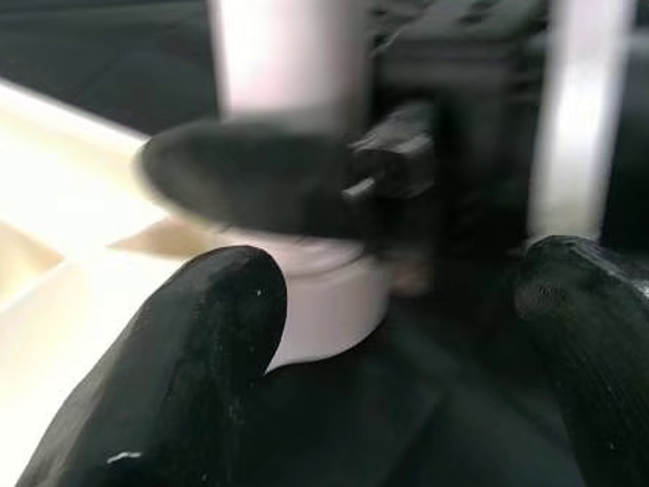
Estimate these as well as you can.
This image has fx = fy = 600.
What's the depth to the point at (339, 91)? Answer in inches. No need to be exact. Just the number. 5
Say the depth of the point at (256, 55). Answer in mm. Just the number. 127
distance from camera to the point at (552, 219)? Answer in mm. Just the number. 108
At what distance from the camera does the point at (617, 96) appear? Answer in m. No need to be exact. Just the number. 0.11
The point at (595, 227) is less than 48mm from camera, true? no
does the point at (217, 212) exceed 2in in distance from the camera yes
